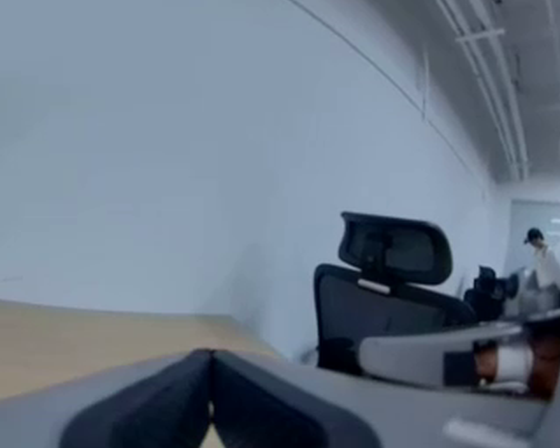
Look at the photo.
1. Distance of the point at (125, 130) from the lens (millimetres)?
roughly 656 millimetres
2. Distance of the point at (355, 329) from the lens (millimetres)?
roughly 807 millimetres
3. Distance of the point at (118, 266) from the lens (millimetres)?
roughly 668 millimetres
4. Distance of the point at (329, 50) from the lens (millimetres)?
roughly 1250 millimetres
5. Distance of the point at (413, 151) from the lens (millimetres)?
roughly 1852 millimetres
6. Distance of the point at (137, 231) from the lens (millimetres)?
roughly 701 millimetres
